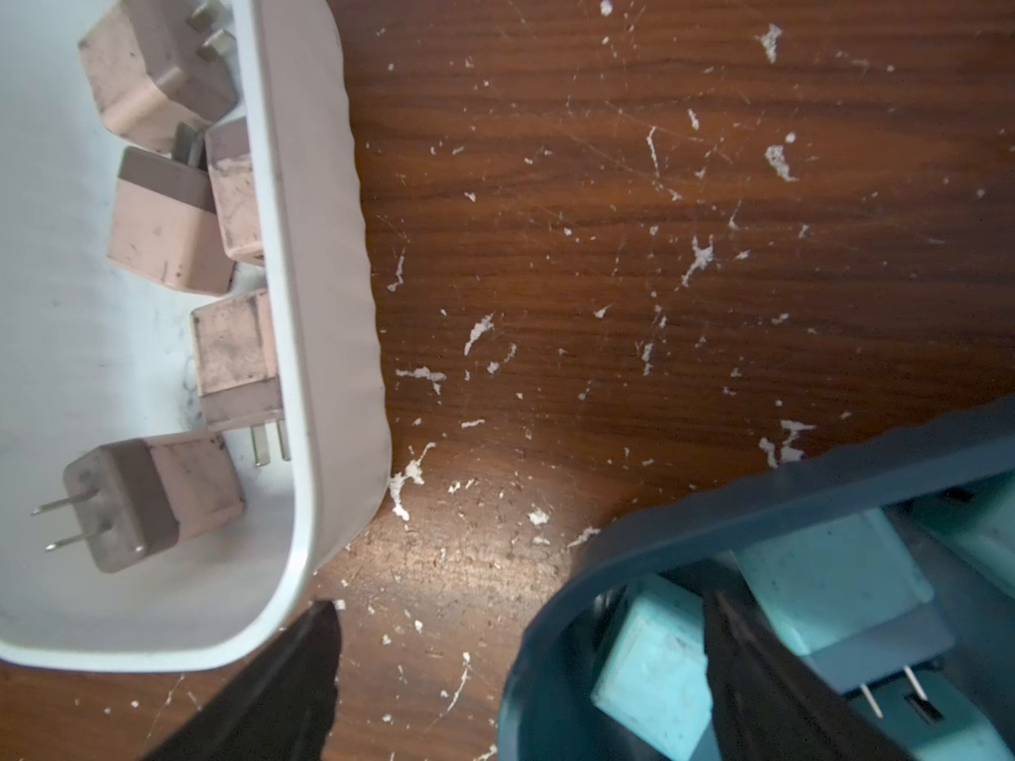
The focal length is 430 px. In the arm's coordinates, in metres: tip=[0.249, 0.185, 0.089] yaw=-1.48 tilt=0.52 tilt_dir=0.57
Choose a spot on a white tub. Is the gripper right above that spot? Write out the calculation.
White tub: at (41, 350)
Where the gripper would land: (560, 523)
Error right in the image ≈ -0.216 m
Error up in the image ≈ 0.062 m
Image right, in the arm's axes = (cos(yaw), sin(yaw)) = (cos(-1.48), sin(-1.48)) = (0.091, -0.996)
Image up, in the arm's axes = (-sin(yaw), cos(yaw)) = (0.996, 0.091)
Move = error right × image right + error up × image up = -0.216 × (0.091, -0.996) + 0.062 × (0.996, 0.091) = (0.042, 0.221) m
New position = tip + move = (0.249, 0.185) + (0.042, 0.221) = (0.291, 0.406) m
Length of the move = √(0.042² + 0.221²) = 0.225 m
Lined up (within 0.02 m)? 0.225 ≥ 0.02, so no
